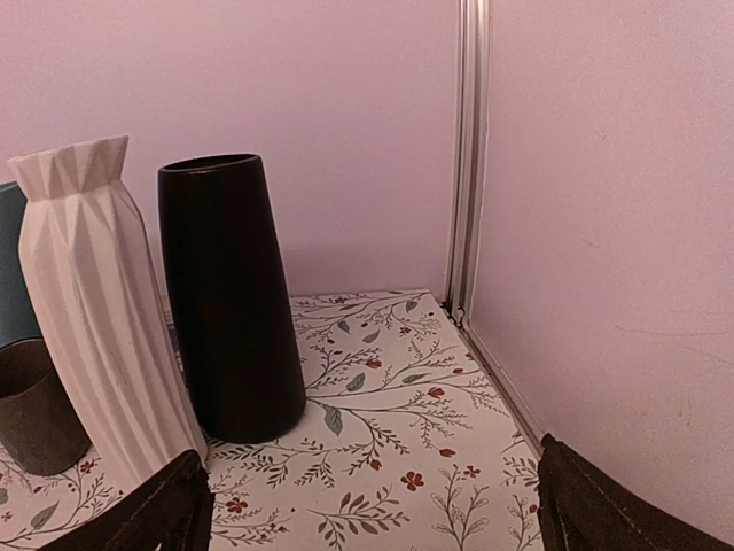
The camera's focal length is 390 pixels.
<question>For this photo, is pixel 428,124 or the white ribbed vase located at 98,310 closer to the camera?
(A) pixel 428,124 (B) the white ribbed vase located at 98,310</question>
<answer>(B)</answer>
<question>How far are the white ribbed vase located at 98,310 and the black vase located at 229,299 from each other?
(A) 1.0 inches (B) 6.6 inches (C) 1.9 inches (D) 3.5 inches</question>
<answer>(D)</answer>
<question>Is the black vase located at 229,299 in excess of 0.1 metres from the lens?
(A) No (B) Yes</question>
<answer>(B)</answer>
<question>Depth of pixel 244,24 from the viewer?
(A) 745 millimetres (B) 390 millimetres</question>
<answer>(B)</answer>
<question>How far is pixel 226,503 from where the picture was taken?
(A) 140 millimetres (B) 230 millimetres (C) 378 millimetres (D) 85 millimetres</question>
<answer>(B)</answer>
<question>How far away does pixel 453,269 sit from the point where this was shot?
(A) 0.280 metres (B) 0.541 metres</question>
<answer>(B)</answer>
